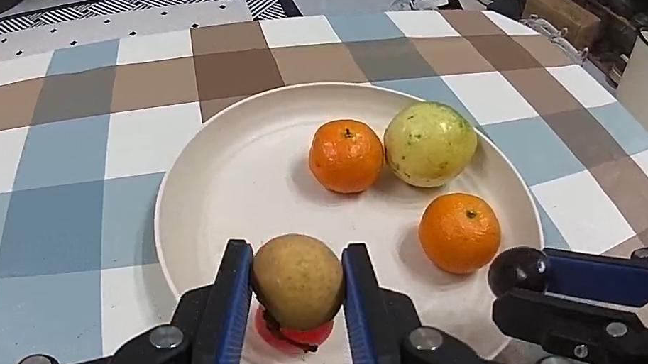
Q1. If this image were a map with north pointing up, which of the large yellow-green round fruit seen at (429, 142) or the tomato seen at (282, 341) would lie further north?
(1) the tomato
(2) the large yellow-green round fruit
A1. 2

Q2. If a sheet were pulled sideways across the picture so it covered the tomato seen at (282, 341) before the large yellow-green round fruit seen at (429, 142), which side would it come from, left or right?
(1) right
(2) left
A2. 2

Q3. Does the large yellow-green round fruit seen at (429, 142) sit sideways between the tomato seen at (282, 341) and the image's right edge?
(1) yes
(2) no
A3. 1

